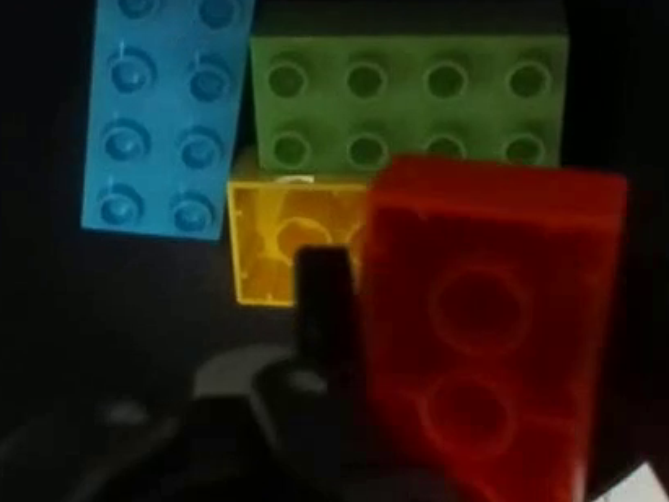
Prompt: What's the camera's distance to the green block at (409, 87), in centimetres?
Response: 23.6

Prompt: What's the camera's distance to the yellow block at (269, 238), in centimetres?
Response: 25.1

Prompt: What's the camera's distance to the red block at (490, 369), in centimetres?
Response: 16.8

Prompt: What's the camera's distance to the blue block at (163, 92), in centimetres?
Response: 24.2

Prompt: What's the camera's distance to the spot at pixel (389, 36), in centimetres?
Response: 23.3

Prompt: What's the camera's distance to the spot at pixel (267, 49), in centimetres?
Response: 23.5

